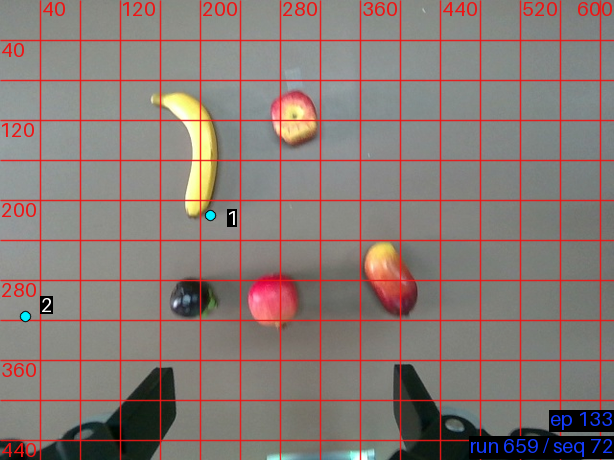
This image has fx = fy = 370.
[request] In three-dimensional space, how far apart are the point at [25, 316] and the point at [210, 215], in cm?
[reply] 37.1 centimetres.
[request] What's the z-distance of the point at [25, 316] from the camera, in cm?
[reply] 62.9 centimetres.
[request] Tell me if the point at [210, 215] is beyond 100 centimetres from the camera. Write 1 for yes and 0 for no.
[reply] 0
